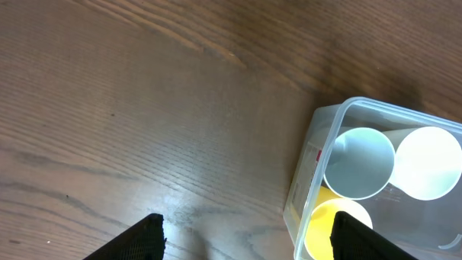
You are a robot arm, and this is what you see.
Q: According to the camera on the gripper, do we move up or down to point at the container @ (x=434, y=228)?
A. down
B. up
A: A.
Q: does the gripper need to shift left to line up with the yellow cup @ (x=331, y=204)
A. Yes
B. No
A: B.
Q: Left of the end effector or right of it, where's the container @ (x=434, y=228)?
A. left
B. right
A: B.
Q: Suppose you drive the end effector forward by 20 inches. Would you still come up short of the container @ (x=434, y=228)?
A. No
B. Yes
A: A.
